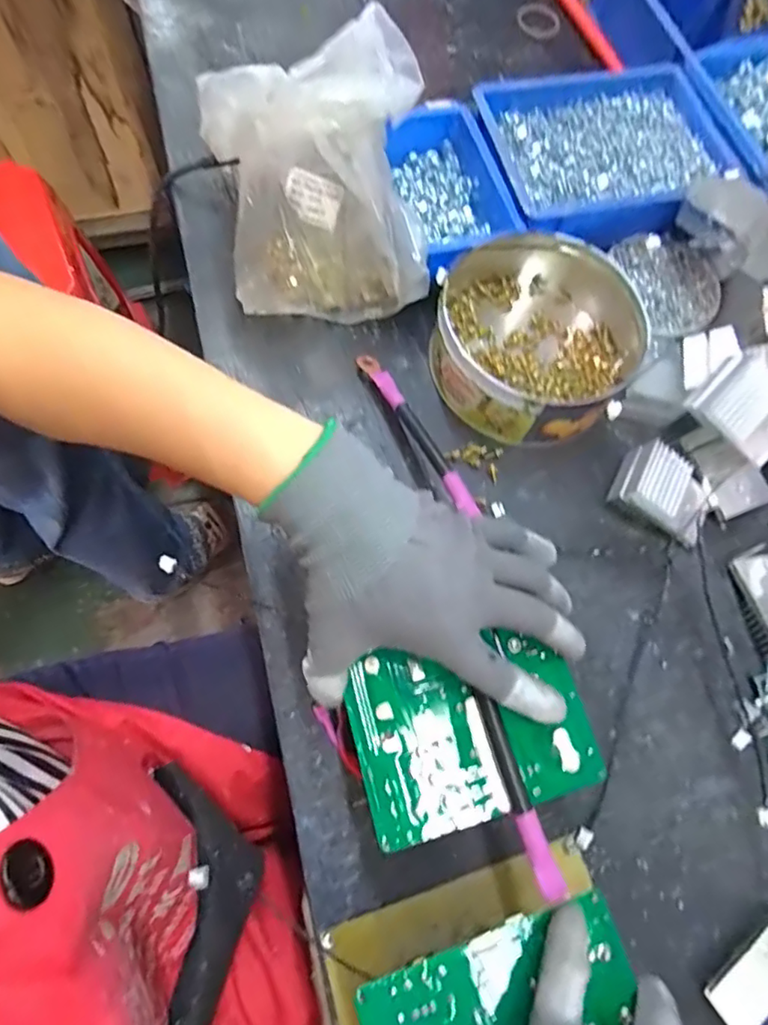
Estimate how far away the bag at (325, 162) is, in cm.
39.7
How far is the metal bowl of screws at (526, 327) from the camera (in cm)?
43.3
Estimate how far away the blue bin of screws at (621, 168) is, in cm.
49.5
